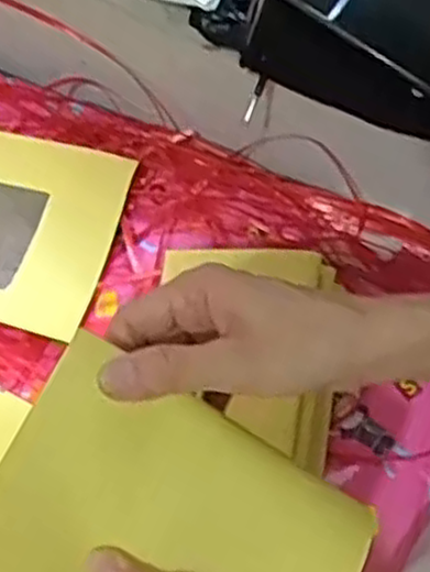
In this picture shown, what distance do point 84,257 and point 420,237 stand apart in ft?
0.865

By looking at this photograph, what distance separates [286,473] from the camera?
35.9 centimetres

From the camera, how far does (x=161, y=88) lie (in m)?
0.669

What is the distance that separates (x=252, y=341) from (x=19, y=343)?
12.99 inches

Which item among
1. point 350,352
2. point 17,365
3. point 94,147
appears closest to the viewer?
point 350,352

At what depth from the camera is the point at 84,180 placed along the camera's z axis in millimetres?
664

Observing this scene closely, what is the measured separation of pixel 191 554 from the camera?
34.8 cm

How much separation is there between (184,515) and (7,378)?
31.1 centimetres

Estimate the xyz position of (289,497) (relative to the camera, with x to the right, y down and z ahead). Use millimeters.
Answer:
(33, 93, 355)

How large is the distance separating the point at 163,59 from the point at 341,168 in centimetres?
15.9

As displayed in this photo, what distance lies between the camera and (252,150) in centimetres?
67.6

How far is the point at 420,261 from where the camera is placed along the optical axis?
0.637 m

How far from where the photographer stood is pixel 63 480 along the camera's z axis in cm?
34.4

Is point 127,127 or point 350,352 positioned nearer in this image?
point 350,352

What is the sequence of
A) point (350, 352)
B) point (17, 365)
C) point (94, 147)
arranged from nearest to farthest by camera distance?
1. point (350, 352)
2. point (17, 365)
3. point (94, 147)

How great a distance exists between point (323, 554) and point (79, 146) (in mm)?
427

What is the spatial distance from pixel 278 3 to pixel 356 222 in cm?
18.7

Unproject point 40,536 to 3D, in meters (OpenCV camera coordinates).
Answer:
(-0.073, 0.104, 0.341)

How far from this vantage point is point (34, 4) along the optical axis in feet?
2.167

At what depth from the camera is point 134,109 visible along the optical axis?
2.357 ft

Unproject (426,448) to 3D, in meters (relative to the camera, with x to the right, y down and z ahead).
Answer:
(0.153, 0.118, 0.587)

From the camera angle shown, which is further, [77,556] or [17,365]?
[17,365]

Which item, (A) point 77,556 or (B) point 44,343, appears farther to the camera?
(B) point 44,343
